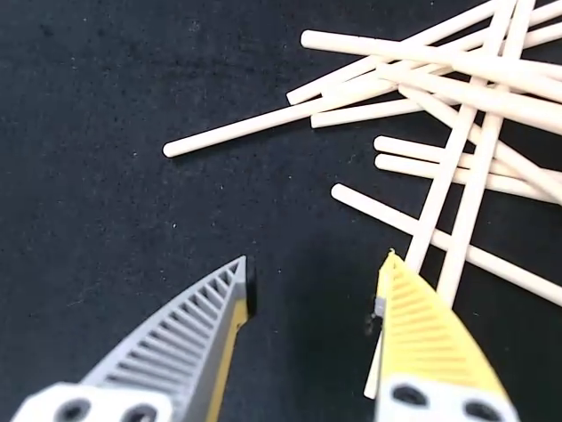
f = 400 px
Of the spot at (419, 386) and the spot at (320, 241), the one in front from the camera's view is the spot at (419, 386).
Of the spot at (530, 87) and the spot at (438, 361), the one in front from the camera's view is the spot at (438, 361).
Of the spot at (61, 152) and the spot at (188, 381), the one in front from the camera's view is the spot at (188, 381).
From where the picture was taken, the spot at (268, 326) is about 14.9 centimeters away.
